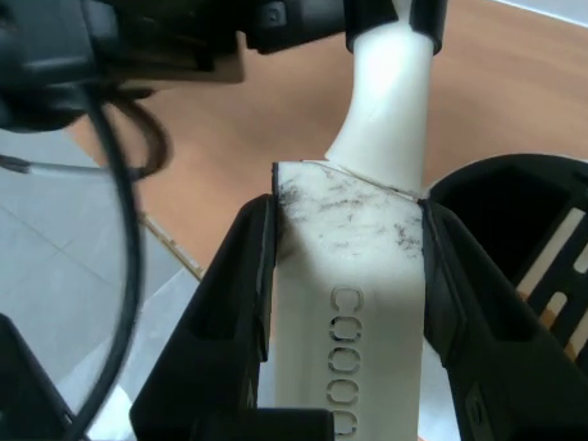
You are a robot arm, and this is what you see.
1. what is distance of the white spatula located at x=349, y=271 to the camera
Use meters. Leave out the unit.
0.121
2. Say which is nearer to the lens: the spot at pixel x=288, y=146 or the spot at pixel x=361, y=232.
spot at pixel x=361, y=232
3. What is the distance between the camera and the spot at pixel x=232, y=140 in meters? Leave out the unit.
0.619
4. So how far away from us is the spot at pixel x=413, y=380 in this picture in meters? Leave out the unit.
0.120
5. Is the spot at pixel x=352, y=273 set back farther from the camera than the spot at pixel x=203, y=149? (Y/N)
N
